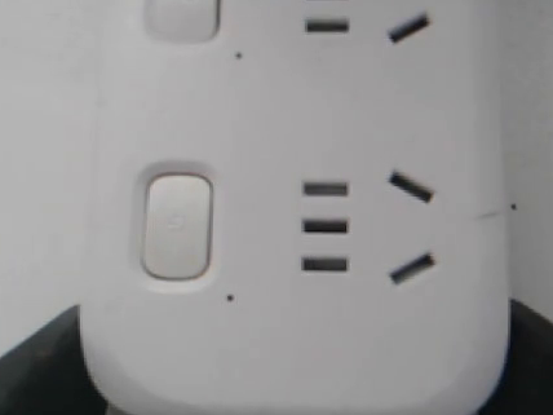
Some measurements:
(1) What's the depth of the surface at (417, 191) in this frame? (in centimetres) A rough figure will do. Digits only.
Solution: 10
(2) Depth to the surface at (178, 96), please. (in centimetres) A rough figure will do. Digits only.
Solution: 11
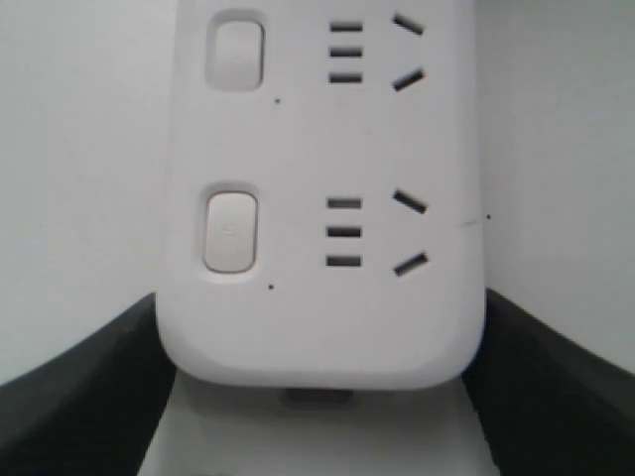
(3) What's the depth of the surface at (187, 58) in this frame? (in centimetres) A rough figure will do. Digits only.
Solution: 11
(4) Depth to the surface at (333, 30), please. (in centimetres) A rough figure will do. Digits only.
Solution: 11
